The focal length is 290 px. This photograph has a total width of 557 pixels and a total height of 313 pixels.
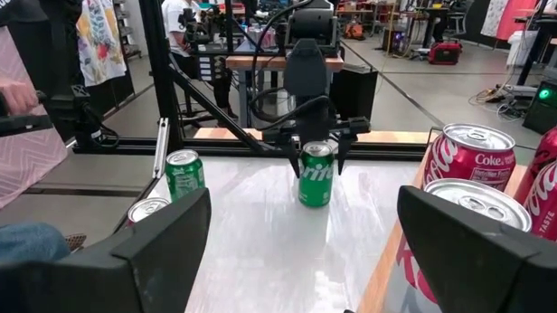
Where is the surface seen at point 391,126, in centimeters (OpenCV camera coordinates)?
(119.8, -32.1, 309.3)

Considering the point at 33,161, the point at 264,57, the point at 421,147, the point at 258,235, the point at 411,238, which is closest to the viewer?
the point at 411,238

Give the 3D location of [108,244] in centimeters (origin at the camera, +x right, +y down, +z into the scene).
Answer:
(-3.8, 2.0, 6.6)

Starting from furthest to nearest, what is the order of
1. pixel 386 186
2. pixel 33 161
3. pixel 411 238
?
pixel 33 161
pixel 386 186
pixel 411 238

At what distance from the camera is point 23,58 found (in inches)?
102.26

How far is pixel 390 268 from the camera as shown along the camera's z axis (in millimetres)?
277

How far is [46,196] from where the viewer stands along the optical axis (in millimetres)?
2369

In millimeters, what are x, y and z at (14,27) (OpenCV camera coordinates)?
(-2291, -1119, 2533)

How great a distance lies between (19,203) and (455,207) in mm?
3056

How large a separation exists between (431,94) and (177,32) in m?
3.46

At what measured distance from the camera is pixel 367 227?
0.56 metres

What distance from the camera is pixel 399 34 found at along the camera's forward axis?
18.156ft

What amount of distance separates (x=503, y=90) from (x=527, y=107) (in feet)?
1.62

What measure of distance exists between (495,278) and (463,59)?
274.32 inches

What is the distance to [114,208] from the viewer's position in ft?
7.30

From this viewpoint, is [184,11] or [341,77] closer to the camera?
[184,11]

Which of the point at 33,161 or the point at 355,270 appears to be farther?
the point at 33,161

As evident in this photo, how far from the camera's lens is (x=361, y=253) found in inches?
19.82

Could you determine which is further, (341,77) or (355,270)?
(341,77)

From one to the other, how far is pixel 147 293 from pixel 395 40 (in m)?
6.43

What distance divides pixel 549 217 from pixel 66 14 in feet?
3.04

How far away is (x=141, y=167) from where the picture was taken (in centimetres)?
277.6

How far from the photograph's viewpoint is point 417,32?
18.418 ft
